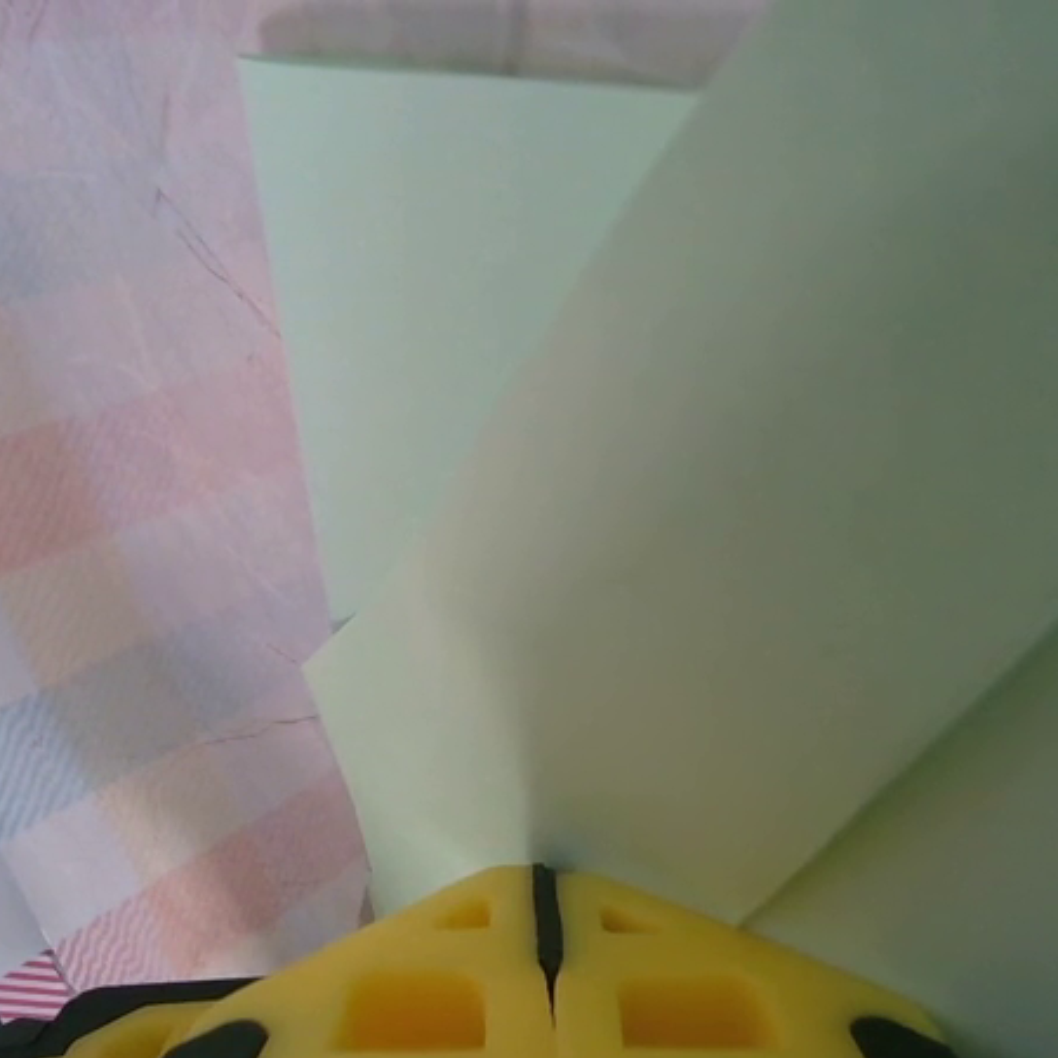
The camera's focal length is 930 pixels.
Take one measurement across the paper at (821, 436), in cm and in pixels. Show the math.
Actual size ≈ 3.3 cm
Endpoints: (618, 222), (1023, 650)
Apparent size = √((1023 - 618)² + (650 - 222)²) = 589 px
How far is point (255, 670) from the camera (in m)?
0.130
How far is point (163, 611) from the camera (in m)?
0.149
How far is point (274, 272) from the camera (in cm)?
8.5
